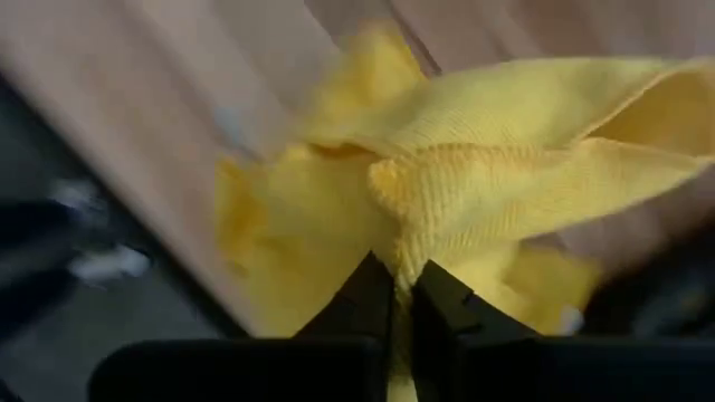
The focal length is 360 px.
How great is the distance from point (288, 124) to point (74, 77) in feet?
0.455

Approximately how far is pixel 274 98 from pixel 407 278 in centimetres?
17.4

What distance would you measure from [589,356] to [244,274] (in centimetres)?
25.0

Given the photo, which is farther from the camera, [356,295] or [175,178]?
[175,178]

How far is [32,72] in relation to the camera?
0.745 ft

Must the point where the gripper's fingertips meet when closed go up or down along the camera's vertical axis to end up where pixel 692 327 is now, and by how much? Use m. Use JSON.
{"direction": "down", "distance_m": 0.062}

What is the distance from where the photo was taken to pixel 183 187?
244 mm

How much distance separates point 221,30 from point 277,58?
0.120 feet

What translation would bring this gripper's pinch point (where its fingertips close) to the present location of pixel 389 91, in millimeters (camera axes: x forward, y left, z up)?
(110, -8, 86)

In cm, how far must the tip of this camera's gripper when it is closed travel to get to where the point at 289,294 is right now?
15.8

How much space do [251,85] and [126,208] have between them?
124 mm

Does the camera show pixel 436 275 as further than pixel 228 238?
No

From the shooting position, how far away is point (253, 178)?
237mm

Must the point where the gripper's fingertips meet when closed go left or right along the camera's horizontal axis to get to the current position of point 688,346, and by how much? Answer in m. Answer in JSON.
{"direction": "right", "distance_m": 0.021}

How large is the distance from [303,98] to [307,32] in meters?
0.038

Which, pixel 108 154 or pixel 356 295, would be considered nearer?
pixel 356 295

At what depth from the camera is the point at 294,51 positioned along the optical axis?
0.219 m

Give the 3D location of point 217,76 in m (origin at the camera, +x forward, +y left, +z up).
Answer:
(0.224, 0.088, 0.078)

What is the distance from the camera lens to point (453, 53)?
21.7 cm

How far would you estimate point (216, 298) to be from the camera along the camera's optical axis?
267 mm

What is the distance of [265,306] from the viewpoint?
0.262 meters

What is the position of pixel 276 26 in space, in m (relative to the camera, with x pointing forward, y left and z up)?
(0.215, 0.049, 0.105)

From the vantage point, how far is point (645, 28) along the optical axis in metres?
0.211

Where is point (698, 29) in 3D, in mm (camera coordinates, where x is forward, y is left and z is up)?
(210, -198, 101)

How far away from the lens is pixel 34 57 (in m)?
0.224
